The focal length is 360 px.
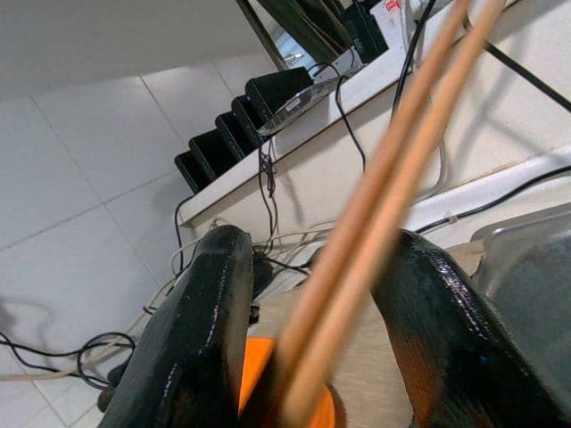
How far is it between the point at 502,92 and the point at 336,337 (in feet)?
1.46

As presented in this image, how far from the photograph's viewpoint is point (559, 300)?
32.7 centimetres

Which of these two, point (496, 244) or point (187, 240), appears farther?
point (187, 240)

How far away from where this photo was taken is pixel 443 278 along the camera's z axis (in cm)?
6.7

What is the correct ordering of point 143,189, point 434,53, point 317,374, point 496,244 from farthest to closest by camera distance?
1. point 143,189
2. point 496,244
3. point 434,53
4. point 317,374

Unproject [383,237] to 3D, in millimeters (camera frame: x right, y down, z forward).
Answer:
(20, 6, 75)

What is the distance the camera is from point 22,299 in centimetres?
66.5

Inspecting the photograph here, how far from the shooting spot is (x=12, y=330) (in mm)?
634

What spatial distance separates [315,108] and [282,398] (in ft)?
1.62

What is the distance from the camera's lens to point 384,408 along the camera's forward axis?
0.822 ft

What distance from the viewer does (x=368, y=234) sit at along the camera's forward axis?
0.253 ft

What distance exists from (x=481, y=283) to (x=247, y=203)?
498mm

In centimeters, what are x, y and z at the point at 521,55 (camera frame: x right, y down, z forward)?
(25.2, -16.6, 38.3)

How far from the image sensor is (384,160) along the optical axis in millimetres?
82

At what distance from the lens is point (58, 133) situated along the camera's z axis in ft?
2.61

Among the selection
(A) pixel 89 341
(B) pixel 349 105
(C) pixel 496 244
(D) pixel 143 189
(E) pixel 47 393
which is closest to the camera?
(C) pixel 496 244

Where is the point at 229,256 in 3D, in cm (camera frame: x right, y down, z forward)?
(-1.2, 1.0, 7.5)

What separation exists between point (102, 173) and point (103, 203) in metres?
0.07

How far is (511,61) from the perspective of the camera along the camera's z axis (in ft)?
1.04

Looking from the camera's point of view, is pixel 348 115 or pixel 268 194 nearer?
pixel 348 115

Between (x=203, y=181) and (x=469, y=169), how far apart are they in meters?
0.60

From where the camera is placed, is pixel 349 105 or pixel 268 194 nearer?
pixel 349 105

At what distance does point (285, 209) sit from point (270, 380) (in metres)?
0.61
